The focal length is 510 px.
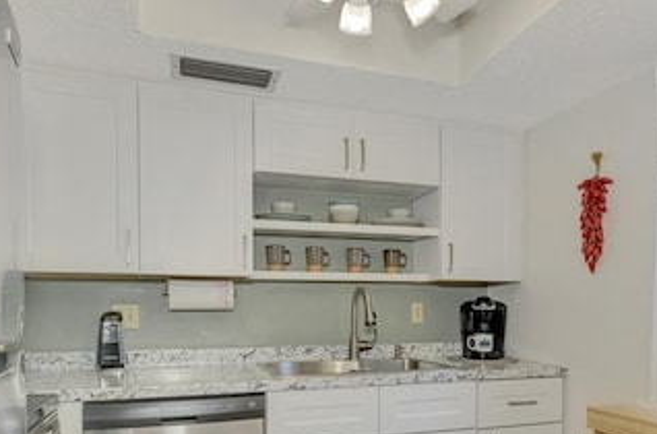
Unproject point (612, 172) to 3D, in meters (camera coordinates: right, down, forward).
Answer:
(1.26, -0.17, 2.30)

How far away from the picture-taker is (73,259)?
2172mm

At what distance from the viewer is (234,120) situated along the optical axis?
8.15 feet

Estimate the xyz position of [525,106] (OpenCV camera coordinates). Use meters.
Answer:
(0.98, -0.52, 2.64)

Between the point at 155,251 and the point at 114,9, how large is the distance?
36.8 inches

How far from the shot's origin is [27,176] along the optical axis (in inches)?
84.5

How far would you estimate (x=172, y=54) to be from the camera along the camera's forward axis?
216cm

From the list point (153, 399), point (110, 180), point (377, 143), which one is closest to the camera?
point (153, 399)

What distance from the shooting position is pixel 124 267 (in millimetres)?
2230

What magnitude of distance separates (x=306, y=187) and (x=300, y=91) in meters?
0.52

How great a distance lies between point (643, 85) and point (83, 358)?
2740 mm

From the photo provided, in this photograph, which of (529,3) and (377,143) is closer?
(529,3)

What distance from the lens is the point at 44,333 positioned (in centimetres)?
234

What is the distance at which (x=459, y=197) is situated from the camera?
279 centimetres

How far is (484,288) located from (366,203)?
88cm

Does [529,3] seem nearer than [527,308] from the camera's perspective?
Yes

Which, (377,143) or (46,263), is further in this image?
(377,143)

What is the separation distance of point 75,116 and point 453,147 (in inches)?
71.5

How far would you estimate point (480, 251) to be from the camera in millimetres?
2765

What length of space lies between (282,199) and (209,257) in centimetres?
62

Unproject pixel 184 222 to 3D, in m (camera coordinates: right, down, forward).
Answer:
(-0.64, 0.05, 2.34)

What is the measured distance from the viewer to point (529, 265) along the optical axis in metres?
2.77

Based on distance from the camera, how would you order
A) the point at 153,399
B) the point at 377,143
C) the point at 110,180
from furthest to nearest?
the point at 377,143 > the point at 110,180 > the point at 153,399
